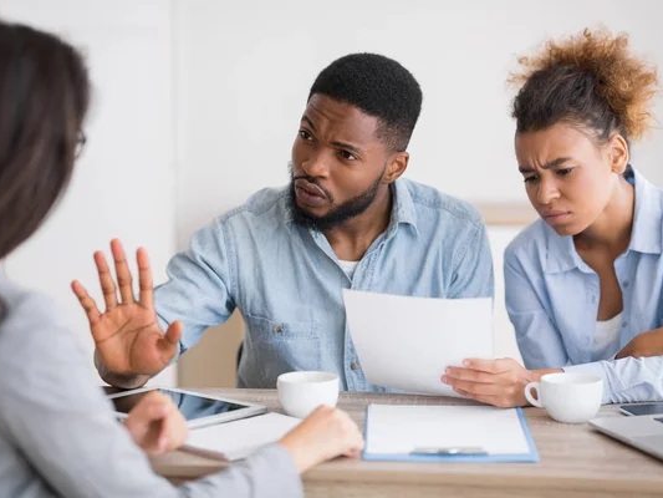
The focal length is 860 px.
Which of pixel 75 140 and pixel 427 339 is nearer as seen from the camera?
pixel 75 140

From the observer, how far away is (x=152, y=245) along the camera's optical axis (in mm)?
3284

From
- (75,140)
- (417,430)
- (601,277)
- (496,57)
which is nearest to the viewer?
(75,140)

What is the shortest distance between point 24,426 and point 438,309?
2.56ft

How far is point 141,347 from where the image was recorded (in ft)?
5.13

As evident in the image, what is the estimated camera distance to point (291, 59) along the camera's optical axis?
10.8 ft

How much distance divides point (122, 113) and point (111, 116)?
43 mm

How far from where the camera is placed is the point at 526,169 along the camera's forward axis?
75.7 inches

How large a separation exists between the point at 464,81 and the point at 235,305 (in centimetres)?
159

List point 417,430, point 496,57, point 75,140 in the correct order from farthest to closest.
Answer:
point 496,57 > point 417,430 > point 75,140

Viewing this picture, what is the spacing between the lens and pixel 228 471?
107 centimetres

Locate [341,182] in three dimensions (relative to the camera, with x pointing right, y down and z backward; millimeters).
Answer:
(23, -152, -1973)

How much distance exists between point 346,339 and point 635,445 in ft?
2.74

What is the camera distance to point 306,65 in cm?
329

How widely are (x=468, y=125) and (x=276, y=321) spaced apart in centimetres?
157

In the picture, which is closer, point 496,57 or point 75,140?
point 75,140

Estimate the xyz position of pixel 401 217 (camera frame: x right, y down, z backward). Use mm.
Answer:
(166, -76, -2063)

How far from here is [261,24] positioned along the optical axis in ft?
10.9

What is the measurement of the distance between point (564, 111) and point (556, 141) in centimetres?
7

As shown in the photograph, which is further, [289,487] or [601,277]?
[601,277]

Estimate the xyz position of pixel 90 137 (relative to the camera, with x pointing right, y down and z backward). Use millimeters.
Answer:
(-906, -418, -3259)

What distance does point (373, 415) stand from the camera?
4.74 ft

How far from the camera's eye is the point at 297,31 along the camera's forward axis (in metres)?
3.29
